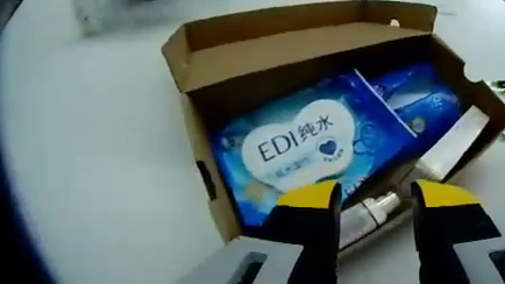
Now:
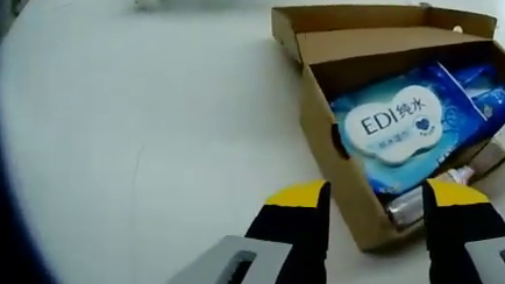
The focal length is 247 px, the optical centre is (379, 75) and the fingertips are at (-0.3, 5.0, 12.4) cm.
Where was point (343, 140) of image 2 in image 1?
[234, 169]
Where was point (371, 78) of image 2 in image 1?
[273, 94]
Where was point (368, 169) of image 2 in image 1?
[265, 200]
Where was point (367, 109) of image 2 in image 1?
[265, 132]
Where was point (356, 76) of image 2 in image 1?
[252, 94]
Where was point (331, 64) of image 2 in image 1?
[212, 87]
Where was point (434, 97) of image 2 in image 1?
[346, 112]
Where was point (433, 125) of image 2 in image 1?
[341, 148]
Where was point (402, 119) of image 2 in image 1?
[303, 142]
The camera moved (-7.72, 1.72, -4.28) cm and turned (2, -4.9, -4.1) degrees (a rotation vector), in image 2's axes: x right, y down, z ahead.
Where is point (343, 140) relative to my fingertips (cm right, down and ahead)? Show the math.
Match in image 1: (234, 169)
Lens distortion: too large to triangulate
Depth by eye ≈ 22.8 cm
Right of the camera ≈ -3.4 cm
Down from the camera ≈ 6.2 cm
From the fingertips = (right, down, depth) − fingertips = (-3.4, 6.2, 22.8) − (-0.3, 5.0, 12.4) = (-3.1, 1.2, 10.4) cm
Would closing now pinch that exact spot? no
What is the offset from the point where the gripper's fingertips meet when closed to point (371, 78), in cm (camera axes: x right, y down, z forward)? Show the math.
Match in image 1: (273, 94)
Lens distortion: too large to triangulate
Depth by eye ≈ 26.3 cm
Right of the camera = (x − centre x) × depth / focal length = (371 − 379) × 26.3 / 247 = -0.9 cm
Down from the camera = (y − centre y) × depth / focal length = (78 − 75) × 26.3 / 247 = 0.3 cm
From the fingertips = (right, down, depth) − fingertips = (-0.9, 0.3, 26.3) − (-0.3, 5.0, 12.4) = (-0.6, -4.7, 13.9) cm
Would closing now pinch that exact spot? no
